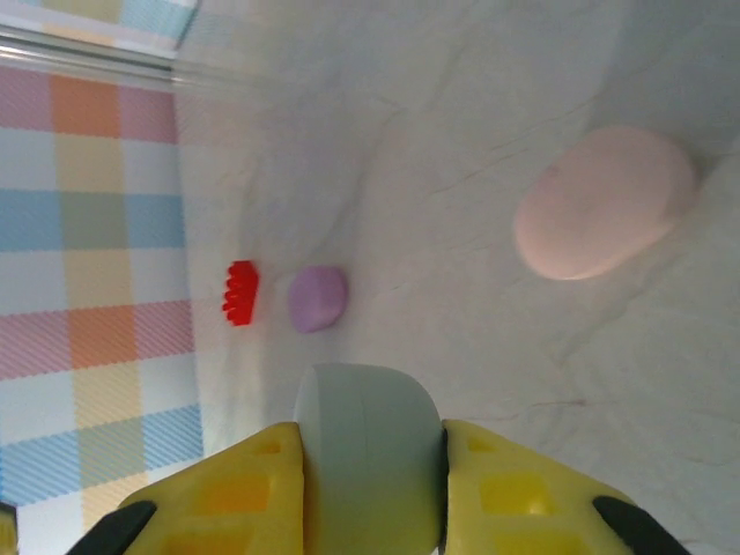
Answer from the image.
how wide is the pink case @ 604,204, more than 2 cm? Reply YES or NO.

YES

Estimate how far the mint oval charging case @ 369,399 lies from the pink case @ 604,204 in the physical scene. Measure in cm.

~11.0 cm

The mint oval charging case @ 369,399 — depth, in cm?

~8.3 cm

